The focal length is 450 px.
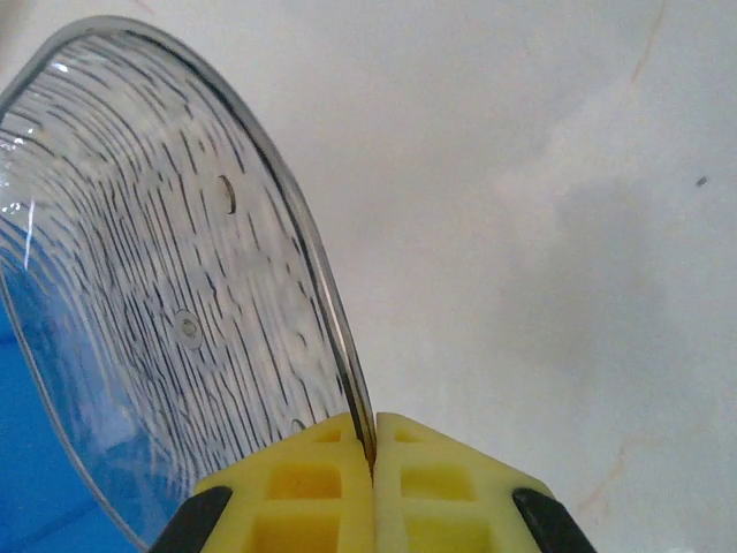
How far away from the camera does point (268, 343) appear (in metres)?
0.144

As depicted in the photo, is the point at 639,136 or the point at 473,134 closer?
the point at 639,136

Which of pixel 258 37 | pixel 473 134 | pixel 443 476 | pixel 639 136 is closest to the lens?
pixel 443 476

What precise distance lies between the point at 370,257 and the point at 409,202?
28 millimetres

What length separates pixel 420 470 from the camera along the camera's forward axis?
0.071 metres

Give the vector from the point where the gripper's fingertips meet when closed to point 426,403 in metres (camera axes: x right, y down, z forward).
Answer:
(0.023, 0.019, 0.092)

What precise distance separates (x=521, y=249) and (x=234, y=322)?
0.104m

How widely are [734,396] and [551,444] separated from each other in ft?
0.193

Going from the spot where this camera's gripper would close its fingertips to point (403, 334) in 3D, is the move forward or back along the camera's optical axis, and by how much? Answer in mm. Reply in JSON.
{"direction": "forward", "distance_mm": 94}

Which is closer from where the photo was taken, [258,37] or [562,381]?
[562,381]

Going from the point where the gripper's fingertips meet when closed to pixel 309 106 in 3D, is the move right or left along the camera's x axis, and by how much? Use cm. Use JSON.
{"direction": "left", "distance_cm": 2.6}

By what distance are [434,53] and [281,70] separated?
0.070 meters

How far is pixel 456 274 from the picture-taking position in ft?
0.573

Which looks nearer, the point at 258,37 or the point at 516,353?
the point at 516,353

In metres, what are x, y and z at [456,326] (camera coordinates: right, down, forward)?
(0.035, 0.020, 0.177)

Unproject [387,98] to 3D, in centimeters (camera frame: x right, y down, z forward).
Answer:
(0.8, -7.1, 17.9)

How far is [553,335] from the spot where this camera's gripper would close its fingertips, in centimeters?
9.5

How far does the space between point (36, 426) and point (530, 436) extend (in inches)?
8.59

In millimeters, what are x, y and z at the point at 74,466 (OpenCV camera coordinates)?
(-133, 86, 203)

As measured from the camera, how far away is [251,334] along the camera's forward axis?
14.8 cm

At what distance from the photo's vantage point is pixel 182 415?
0.571 ft

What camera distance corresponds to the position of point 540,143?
0.513ft

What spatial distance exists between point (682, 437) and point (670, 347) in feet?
0.099

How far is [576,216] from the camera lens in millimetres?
154

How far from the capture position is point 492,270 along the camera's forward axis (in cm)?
16.9

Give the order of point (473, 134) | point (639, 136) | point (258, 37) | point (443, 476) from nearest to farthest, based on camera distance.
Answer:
1. point (443, 476)
2. point (639, 136)
3. point (473, 134)
4. point (258, 37)

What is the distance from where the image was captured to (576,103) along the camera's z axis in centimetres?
15.0
